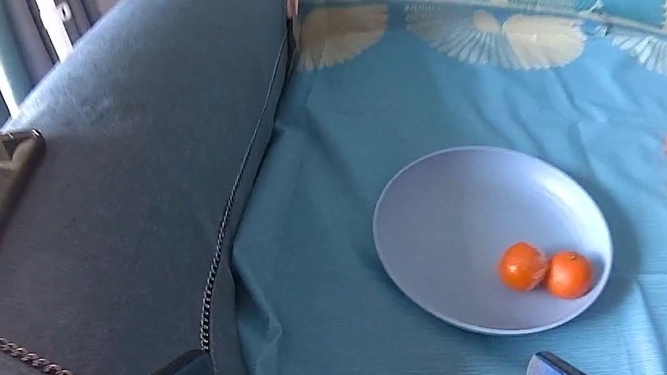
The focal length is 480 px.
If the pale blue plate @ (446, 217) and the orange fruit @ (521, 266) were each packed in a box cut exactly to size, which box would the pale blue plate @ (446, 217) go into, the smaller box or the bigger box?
the bigger box
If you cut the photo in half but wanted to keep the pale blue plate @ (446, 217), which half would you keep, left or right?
right
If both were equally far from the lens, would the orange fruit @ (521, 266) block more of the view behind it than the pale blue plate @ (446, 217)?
no
